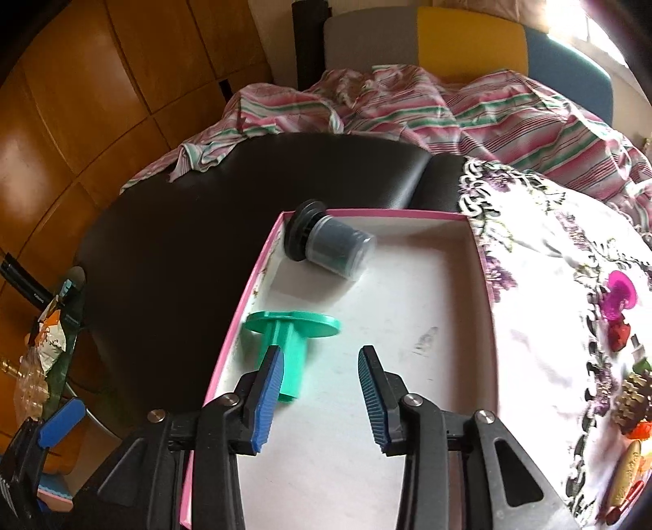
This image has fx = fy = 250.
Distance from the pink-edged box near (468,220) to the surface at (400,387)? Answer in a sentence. Measured point to point, the surface at (400,387) and the pink-edged box near (468,220) are 172 millimeters apart.
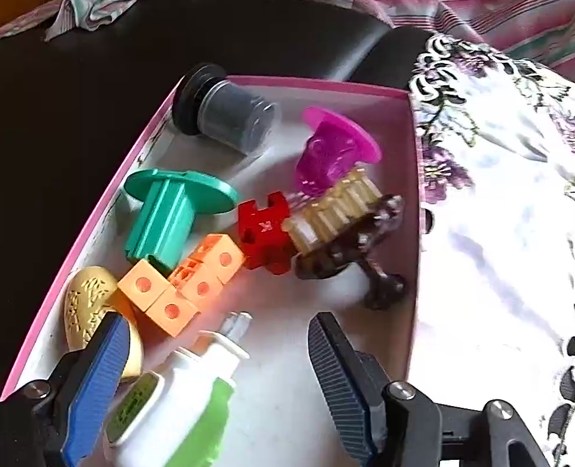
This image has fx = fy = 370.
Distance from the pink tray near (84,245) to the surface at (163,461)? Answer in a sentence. Measured point to point, the surface at (163,461) and the pink tray near (84,245) are 139 millimeters apart.
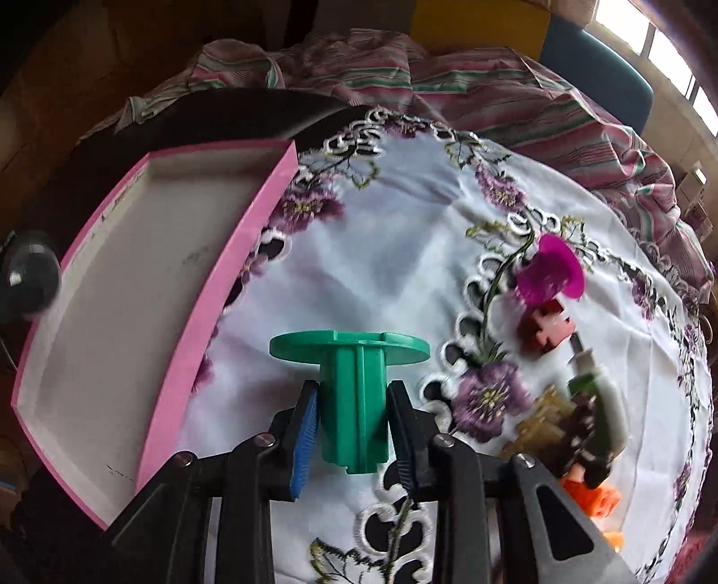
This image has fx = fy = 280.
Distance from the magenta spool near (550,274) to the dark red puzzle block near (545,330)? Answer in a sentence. Measured point to point, the dark red puzzle block near (545,330) and the magenta spool near (550,274) are 40 millimeters apart.
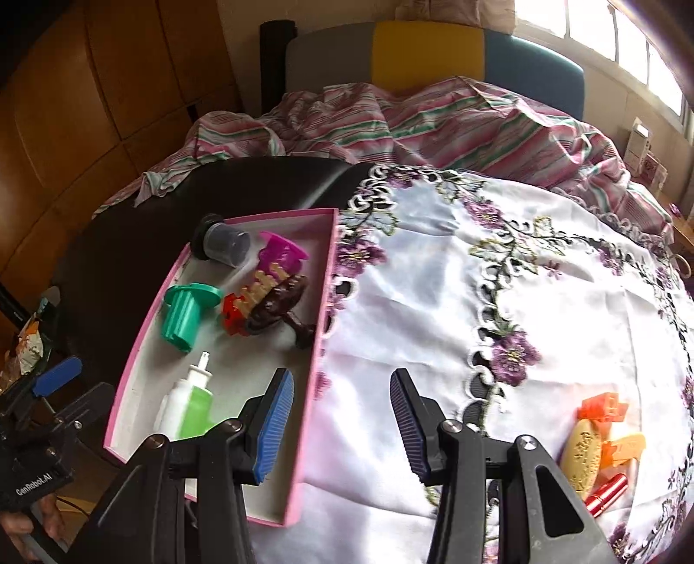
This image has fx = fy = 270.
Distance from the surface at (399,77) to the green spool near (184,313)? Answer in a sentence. Measured point to point, the green spool near (184,313) and the surface at (399,77) are 908 millimeters apart.
